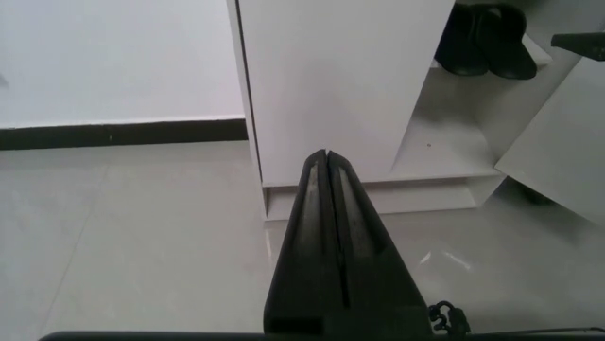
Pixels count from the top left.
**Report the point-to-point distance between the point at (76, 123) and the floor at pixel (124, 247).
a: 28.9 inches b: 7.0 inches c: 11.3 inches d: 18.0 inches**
c: 11.3 inches

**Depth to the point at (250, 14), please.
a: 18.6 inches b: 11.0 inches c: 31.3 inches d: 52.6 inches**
b: 11.0 inches

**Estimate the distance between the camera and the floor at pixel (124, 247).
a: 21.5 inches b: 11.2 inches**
a: 21.5 inches

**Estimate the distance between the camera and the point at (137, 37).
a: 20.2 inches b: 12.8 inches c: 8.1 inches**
a: 20.2 inches

